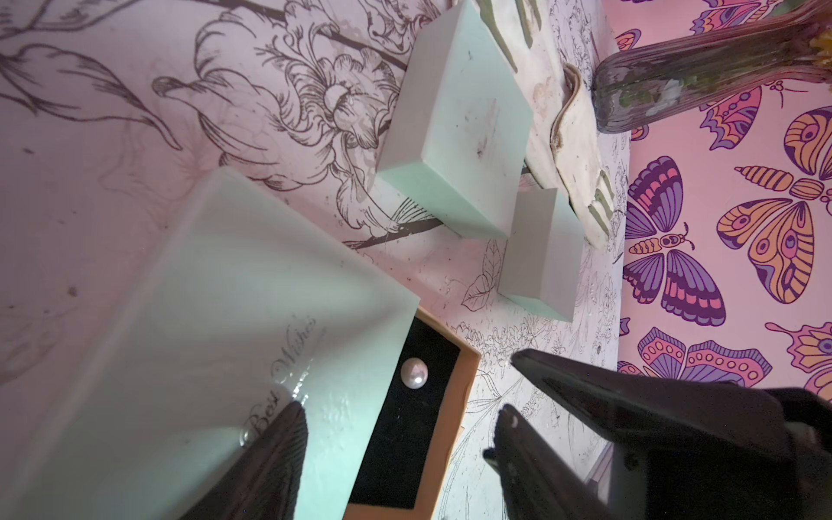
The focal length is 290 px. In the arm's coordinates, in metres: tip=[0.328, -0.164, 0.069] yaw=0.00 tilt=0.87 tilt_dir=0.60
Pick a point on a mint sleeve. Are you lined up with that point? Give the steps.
Mint sleeve: at (203, 337)
Spot straight below the gripper: (358, 394)
Offset right in the picture: about -0.049 m
Offset up in the picture: about 0.031 m
Picture right, in the arm's axes = (cos(yaw), sin(yaw)) = (cos(0.00), sin(0.00)) = (1.000, 0.000)
Picture up, in the arm's axes = (-sin(yaw), cos(yaw)) = (0.000, 1.000)
Move = offset right * picture right + offset up * picture up = -0.049 * (1.000, 0.000) + 0.031 * (0.000, 1.000) = (-0.049, 0.031) m
New position = tip + move = (0.328, -0.164) + (-0.049, 0.031) = (0.279, -0.133) m
Length of the move = sqrt((-0.049)^2 + 0.031^2) = 0.058 m
Lined up (within 0.02 m)? 0.058 >= 0.02, so no
